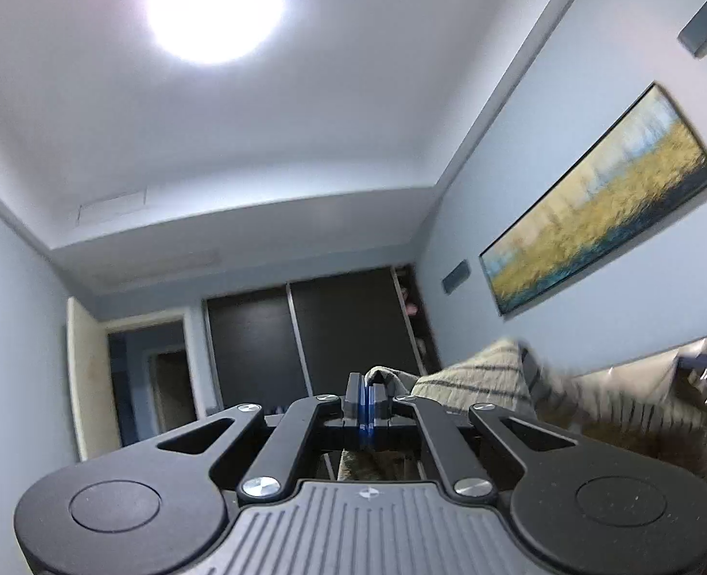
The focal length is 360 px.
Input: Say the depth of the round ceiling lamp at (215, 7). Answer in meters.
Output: Looks like 0.91 meters.
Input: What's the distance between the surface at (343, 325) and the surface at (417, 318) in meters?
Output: approx 0.55 meters
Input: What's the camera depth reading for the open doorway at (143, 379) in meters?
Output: 2.54 meters.
